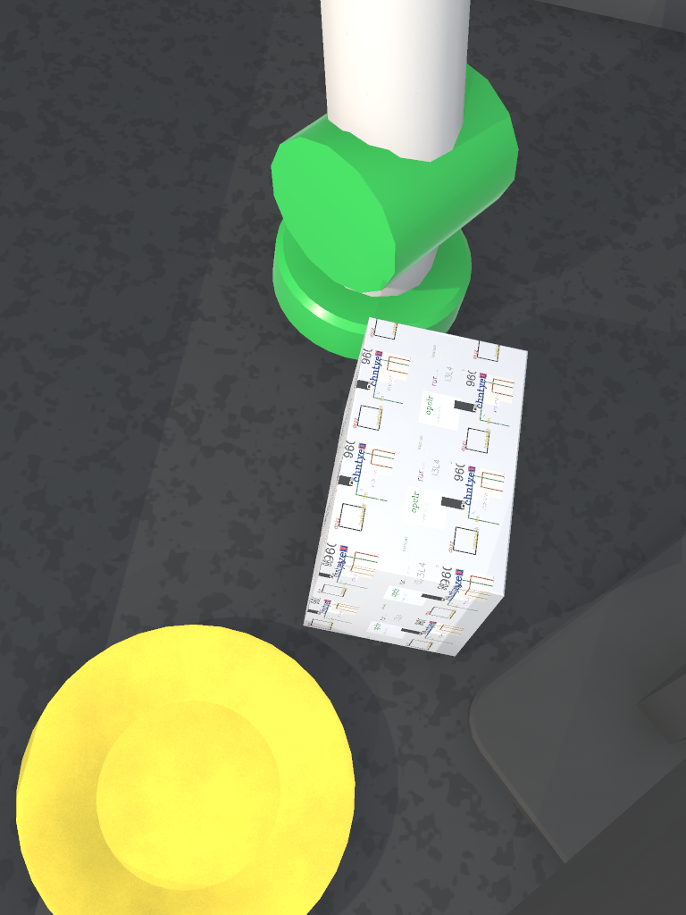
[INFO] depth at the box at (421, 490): 0.468 meters.
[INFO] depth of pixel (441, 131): 0.499 meters.
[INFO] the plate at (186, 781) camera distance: 0.488 meters.
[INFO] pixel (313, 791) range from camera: 0.486 meters.
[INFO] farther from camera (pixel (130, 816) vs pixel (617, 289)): Pixel (617, 289).
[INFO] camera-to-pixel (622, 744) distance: 0.517 meters.
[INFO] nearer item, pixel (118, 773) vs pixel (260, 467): Pixel (118, 773).
